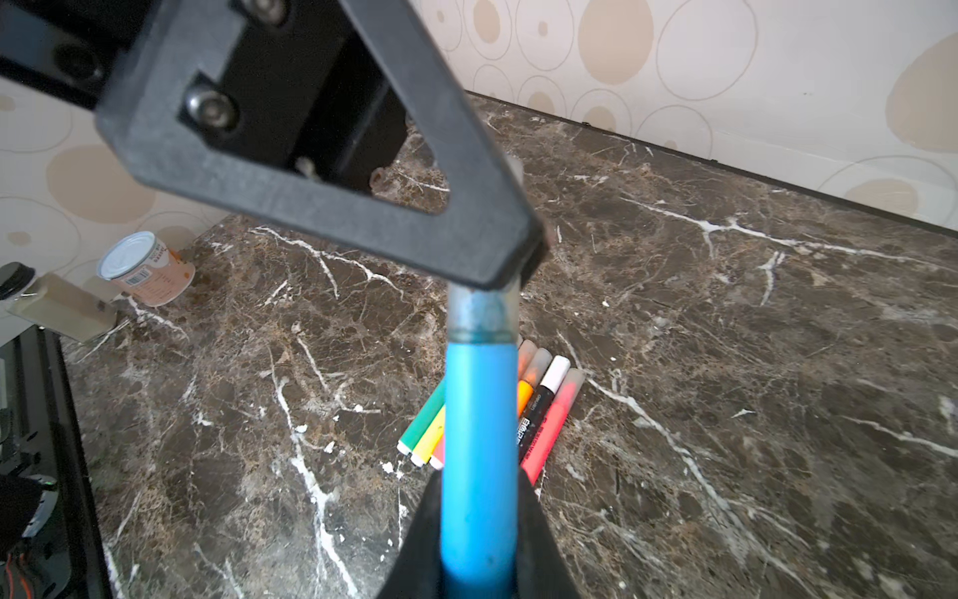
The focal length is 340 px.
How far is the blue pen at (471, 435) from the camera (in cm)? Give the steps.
Real size ~ 1.4 cm
Edges: (444, 435), (516, 436)
Size in pixels = sqrt((516 - 444)**2 + (436 - 435)**2) = 72 px
Depth = focal length * real size / size in pixels = 340 * 1.4 / 72 = 6.6 cm
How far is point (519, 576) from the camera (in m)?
0.063
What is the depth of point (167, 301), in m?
0.462
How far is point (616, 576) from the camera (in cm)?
22.9
